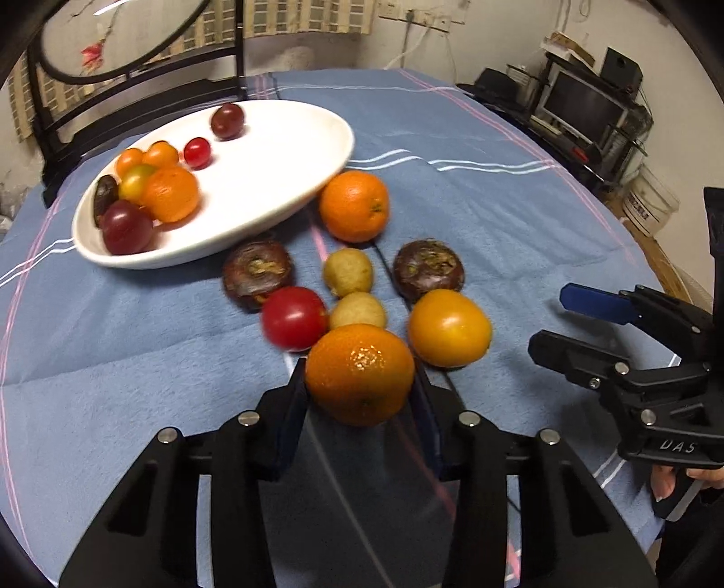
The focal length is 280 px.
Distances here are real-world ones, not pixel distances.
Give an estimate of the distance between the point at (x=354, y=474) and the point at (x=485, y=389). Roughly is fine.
Roughly 3 inches
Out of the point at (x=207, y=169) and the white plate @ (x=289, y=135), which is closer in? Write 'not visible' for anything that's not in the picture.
The point at (x=207, y=169)
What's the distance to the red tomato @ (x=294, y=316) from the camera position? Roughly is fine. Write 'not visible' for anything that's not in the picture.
Roughly 5 inches
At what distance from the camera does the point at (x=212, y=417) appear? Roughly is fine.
Roughly 4 inches
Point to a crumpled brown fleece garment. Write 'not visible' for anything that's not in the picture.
not visible
